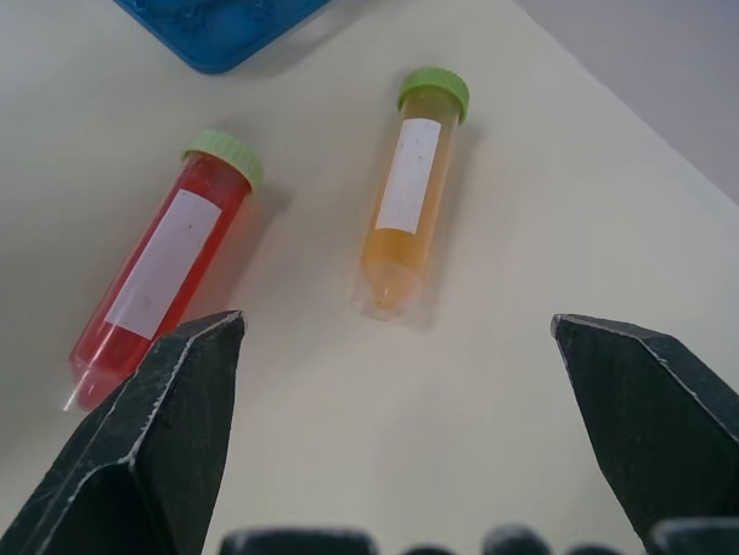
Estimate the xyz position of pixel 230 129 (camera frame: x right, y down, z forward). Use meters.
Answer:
(-0.071, -0.075, 0.243)

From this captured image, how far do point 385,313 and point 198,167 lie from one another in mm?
104

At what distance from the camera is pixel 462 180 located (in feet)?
0.847

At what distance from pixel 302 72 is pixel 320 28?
3.4 centimetres

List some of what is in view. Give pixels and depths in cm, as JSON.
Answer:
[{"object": "yellow tube", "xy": [409, 208], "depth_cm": 21.5}]

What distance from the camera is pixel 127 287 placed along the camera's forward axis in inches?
7.23

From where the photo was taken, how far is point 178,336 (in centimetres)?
7.7

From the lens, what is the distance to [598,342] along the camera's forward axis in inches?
3.42

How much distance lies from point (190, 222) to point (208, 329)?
12.2 cm

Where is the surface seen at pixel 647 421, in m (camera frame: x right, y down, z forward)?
(0.042, 0.022, 0.072)

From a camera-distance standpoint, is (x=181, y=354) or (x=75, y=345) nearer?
(x=181, y=354)

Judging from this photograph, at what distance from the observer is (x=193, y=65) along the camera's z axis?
0.239m

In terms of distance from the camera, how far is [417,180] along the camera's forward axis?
0.220m

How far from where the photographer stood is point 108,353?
17.8cm

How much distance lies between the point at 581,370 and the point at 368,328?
0.136m

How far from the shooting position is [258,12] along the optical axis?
0.795ft

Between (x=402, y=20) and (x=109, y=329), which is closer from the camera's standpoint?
(x=109, y=329)

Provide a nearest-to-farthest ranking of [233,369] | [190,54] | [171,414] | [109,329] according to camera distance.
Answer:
[171,414], [233,369], [109,329], [190,54]
